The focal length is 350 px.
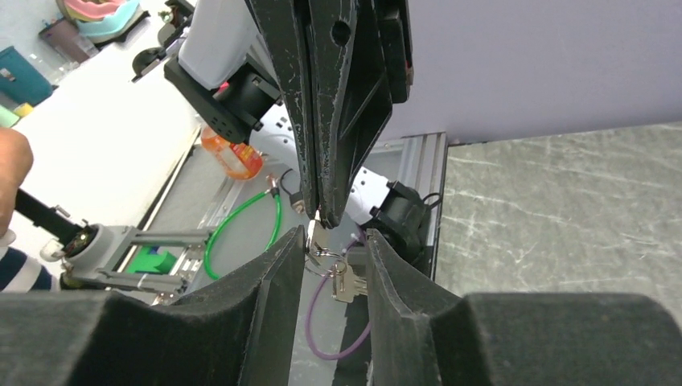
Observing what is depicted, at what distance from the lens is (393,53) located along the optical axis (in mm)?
171

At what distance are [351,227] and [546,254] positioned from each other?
0.327m

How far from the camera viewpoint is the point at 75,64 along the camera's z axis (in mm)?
2383

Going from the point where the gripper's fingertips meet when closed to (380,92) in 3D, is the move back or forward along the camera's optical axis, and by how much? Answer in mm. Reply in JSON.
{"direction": "forward", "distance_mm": 32}

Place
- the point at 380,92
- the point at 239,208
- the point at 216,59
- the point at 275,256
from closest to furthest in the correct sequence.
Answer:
the point at 275,256 < the point at 380,92 < the point at 216,59 < the point at 239,208

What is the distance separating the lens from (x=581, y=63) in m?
0.558

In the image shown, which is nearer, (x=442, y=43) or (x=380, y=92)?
(x=380, y=92)

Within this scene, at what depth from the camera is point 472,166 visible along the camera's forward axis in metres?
0.658

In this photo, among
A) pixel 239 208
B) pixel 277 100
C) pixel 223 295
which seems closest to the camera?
pixel 223 295

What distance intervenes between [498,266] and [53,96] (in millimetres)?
2607

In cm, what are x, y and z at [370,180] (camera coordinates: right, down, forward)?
(3.2, -1.5, 48.3)

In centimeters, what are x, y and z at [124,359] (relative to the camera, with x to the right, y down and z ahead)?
(-2.1, 1.6, 3.3)

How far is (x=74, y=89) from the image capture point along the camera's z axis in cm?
219.2

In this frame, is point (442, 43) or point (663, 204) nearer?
point (663, 204)

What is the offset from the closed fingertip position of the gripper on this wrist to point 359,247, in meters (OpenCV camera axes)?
(0.027, 0.081, 0.477)

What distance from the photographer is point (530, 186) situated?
582mm

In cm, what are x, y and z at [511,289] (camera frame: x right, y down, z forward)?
(23.0, 13.7, 48.8)

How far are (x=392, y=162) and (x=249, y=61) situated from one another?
39.5cm

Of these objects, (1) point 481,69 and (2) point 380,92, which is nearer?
(2) point 380,92

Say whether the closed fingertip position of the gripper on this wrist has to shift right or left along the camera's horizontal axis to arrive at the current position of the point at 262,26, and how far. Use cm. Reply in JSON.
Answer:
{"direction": "left", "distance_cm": 3.0}

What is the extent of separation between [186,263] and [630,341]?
2.820ft

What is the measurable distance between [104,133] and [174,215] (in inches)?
27.15

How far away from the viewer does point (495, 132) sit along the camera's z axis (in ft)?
2.292

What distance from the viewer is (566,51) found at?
0.548 metres

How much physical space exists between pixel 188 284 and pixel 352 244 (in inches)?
14.84

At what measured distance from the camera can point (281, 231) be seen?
2.397 feet

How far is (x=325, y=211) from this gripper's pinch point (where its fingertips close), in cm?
1.2
